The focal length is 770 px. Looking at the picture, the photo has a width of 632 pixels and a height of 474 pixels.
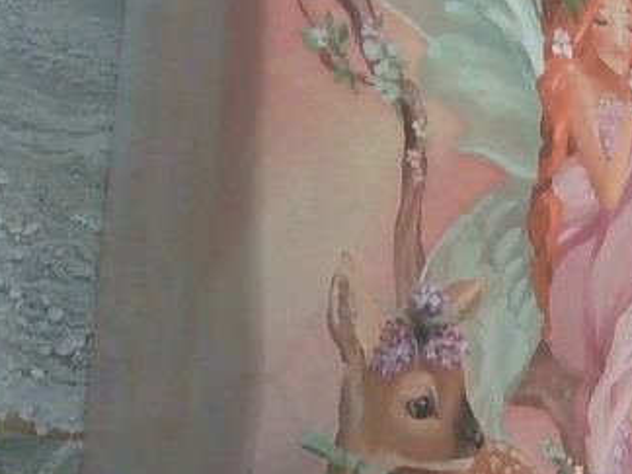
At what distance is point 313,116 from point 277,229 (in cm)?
1.8

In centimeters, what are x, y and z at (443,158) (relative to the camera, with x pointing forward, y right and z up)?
(12.3, 2.1, 1.3)

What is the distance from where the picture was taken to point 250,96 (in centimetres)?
10.6

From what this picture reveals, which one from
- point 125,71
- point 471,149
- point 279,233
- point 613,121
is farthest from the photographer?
point 125,71

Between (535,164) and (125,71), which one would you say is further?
(125,71)

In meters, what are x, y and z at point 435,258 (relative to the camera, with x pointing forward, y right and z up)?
(0.120, 0.019, -0.003)

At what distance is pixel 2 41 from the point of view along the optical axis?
175 mm

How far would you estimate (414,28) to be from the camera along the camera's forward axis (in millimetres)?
122

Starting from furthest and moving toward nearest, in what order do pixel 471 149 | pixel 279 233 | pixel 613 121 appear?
pixel 613 121 > pixel 471 149 > pixel 279 233

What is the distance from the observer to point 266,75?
10.7 centimetres

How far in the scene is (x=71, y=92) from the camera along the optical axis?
18.1cm

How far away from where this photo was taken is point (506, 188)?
0.426 ft

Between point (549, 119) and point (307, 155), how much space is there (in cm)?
5.3

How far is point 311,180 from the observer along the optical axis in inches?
4.28

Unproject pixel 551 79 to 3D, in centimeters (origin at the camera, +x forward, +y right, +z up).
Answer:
(13.9, 4.3, 2.9)

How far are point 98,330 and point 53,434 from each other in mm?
25

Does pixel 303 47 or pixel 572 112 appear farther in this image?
pixel 572 112

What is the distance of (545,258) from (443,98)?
1.34 inches

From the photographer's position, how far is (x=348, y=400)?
0.354ft

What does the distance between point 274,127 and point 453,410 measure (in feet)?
0.169

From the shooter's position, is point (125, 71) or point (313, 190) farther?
point (125, 71)

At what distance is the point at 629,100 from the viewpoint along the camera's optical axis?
0.151 m

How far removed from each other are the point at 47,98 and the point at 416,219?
0.102 metres
